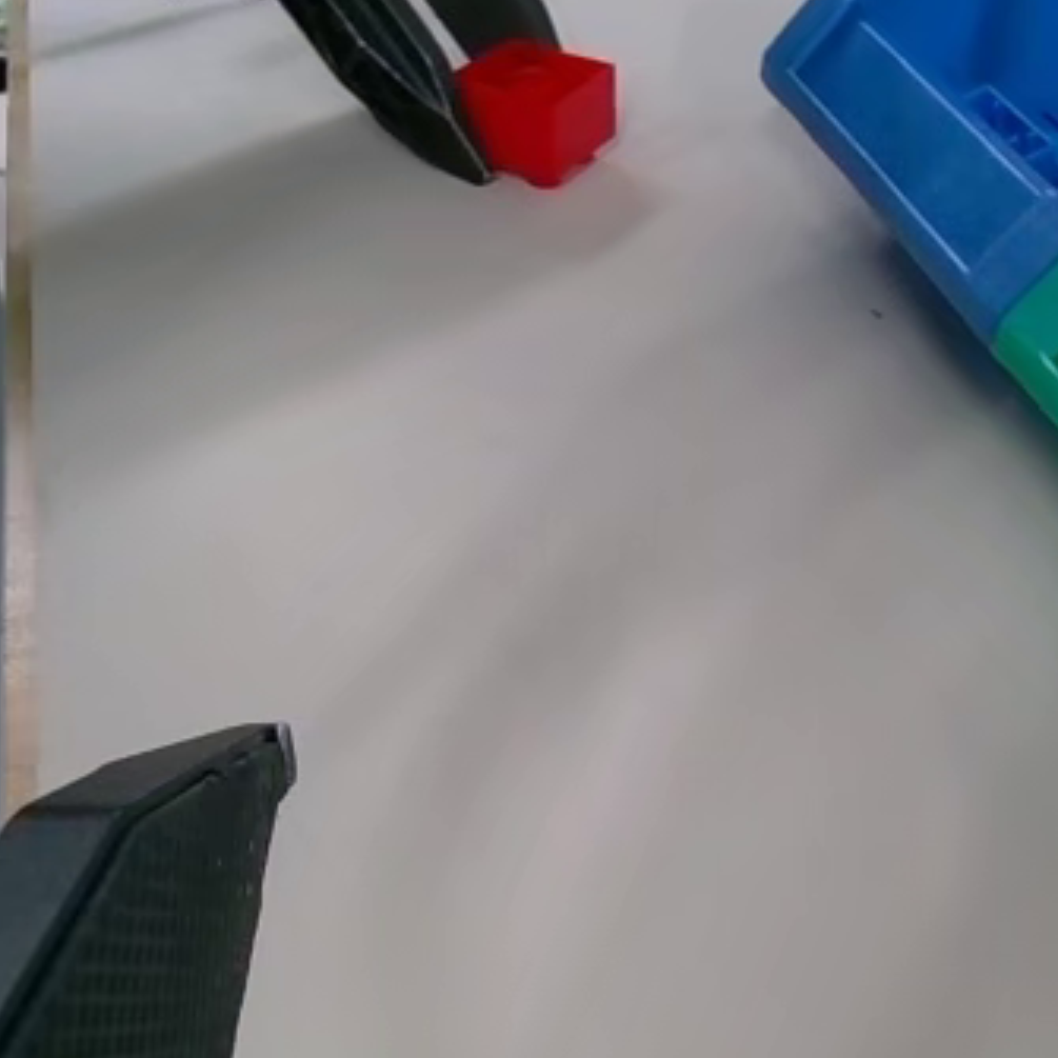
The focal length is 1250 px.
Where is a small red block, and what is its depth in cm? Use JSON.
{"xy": [538, 102], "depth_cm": 30.7}
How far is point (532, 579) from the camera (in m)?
0.244
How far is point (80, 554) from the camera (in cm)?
24.1
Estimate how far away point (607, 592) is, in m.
0.241
